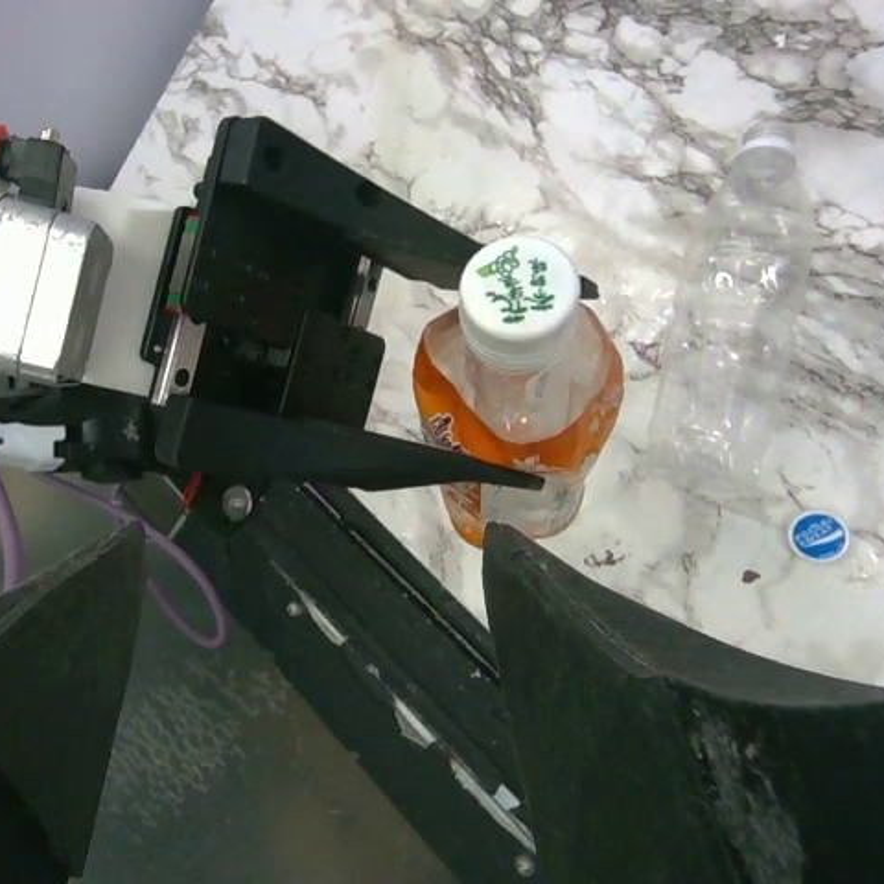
1. Which is horizontally closer to the right edge of the image, the bottle seen at (520, 369) or the small blue cap seen at (818, 535)?
[a] the bottle [b] the small blue cap
[b]
2. Would the small blue cap seen at (818, 535) need a longer hook than the bottle seen at (520, 369) to pull it in to the camera?
[a] no [b] yes
[b]
3. To slide the small blue cap seen at (818, 535) horizontally in the image until it touches the bottle seen at (520, 369), which way does the small blue cap seen at (818, 535) move, right or left?
[a] right [b] left
[b]
4. Suppose the image is a map with north at the bottom. Is the small blue cap seen at (818, 535) north of the bottle seen at (520, 369)?
[a] no [b] yes
[b]
